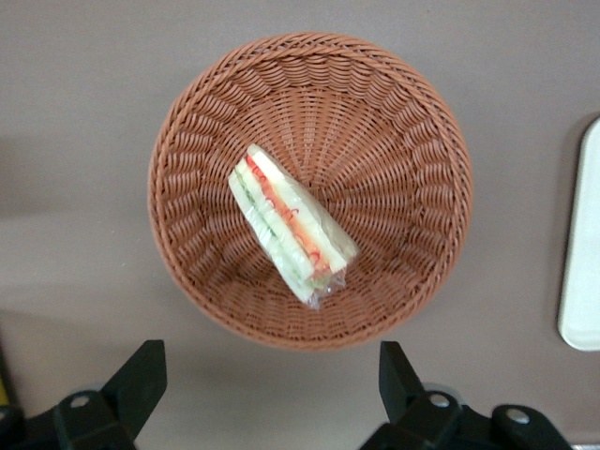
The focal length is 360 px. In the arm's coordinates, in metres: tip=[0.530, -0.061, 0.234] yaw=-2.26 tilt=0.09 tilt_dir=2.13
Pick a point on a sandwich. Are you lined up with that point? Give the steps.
Sandwich: at (290, 223)
Going straight down, the gripper lands at: (290, 259)
Offset right in the picture: about -0.001 m
Offset up in the picture: about 0.023 m
Picture right, in the arm's axes = (cos(yaw), sin(yaw)) = (cos(-2.26), sin(-2.26)) = (-0.636, -0.772)
Picture up, in the arm's axes = (-sin(yaw), cos(yaw)) = (0.772, -0.636)
Move = offset right * picture right + offset up * picture up = -0.001 * (-0.636, -0.772) + 0.023 * (0.772, -0.636) = (0.018, -0.014) m
Goal = tip + move = (0.530, -0.061) + (0.018, -0.014) = (0.548, -0.075) m
Length of the move = sqrt(0.018^2 + (-0.014)^2) = 0.023 m
Lined up (within 0.02 m)? 0.023 >= 0.02, so no
